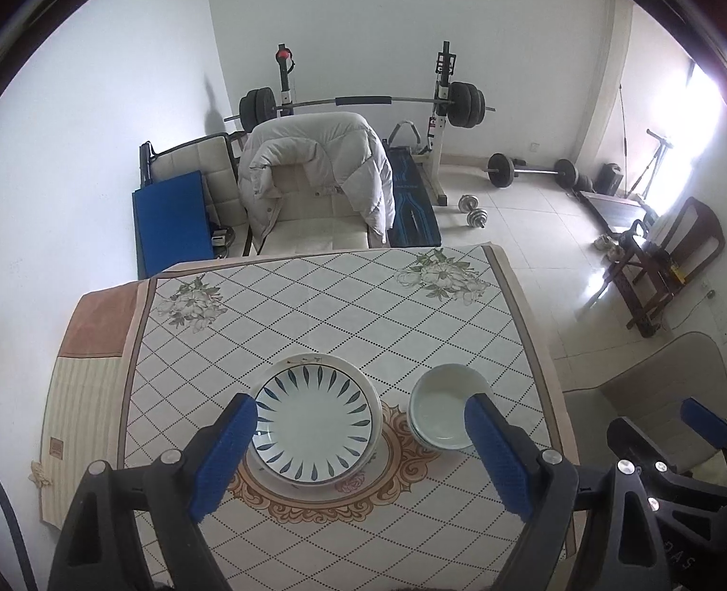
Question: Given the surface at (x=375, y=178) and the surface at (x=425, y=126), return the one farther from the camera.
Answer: The surface at (x=425, y=126)

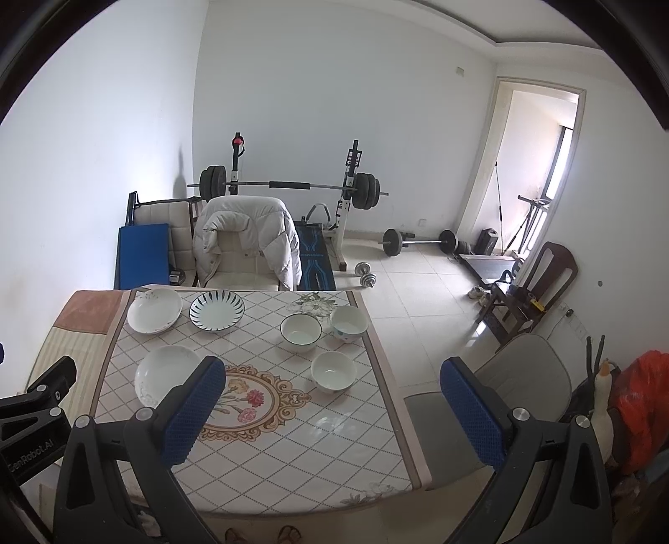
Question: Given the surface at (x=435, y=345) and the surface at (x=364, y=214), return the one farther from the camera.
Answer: The surface at (x=364, y=214)

